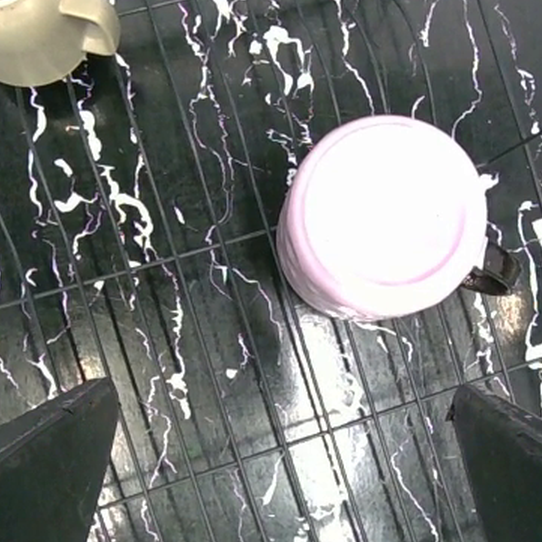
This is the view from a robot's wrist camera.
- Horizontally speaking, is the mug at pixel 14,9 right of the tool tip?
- Nope
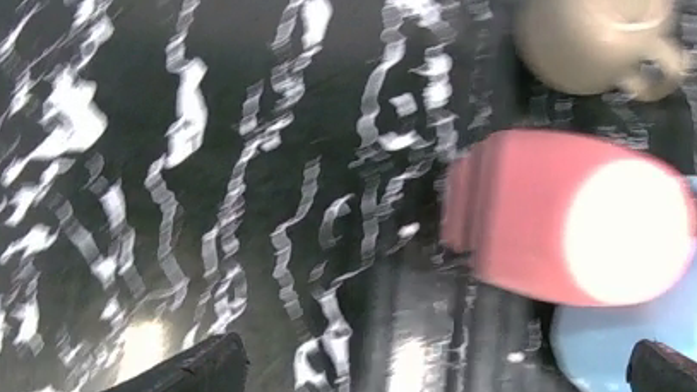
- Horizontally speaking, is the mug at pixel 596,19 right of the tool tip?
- Yep
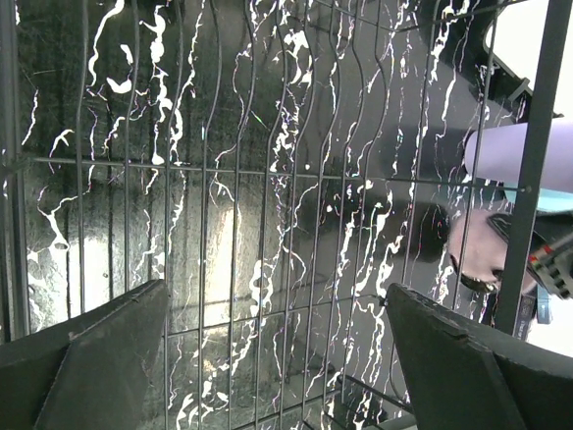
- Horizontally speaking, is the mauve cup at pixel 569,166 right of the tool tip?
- Yep
